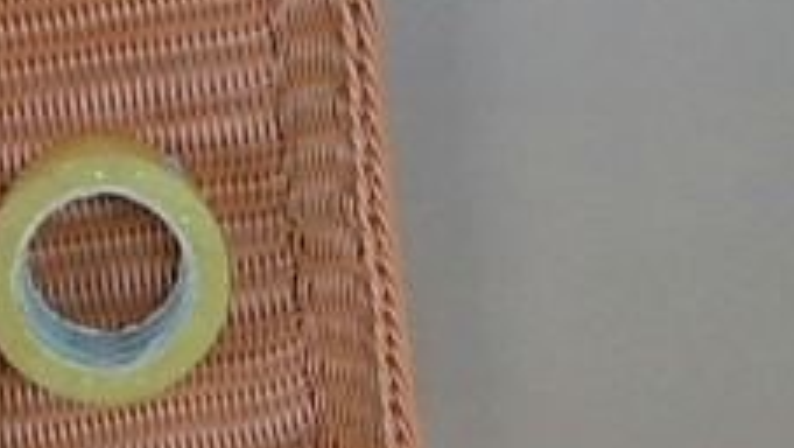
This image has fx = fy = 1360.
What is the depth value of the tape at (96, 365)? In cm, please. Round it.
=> Approximately 60 centimeters.
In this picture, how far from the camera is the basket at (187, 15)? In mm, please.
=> 614 millimeters from the camera.
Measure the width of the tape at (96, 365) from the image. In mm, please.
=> 110 millimeters or so.
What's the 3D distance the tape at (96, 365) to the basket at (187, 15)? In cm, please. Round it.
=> Around 16 centimeters.
